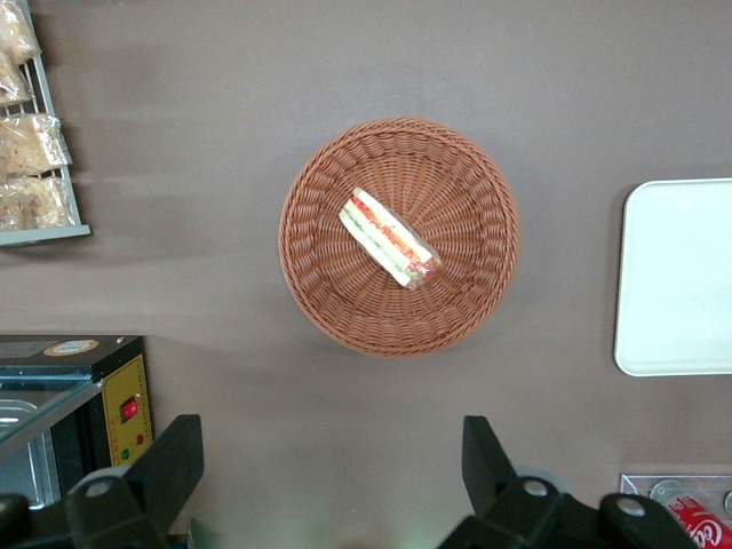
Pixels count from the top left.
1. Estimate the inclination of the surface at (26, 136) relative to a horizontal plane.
5 degrees
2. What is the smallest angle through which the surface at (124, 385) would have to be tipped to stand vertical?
0 degrees
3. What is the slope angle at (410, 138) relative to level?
62 degrees
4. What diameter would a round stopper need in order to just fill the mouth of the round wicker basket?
0.275 m
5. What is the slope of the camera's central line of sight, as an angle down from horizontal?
79 degrees
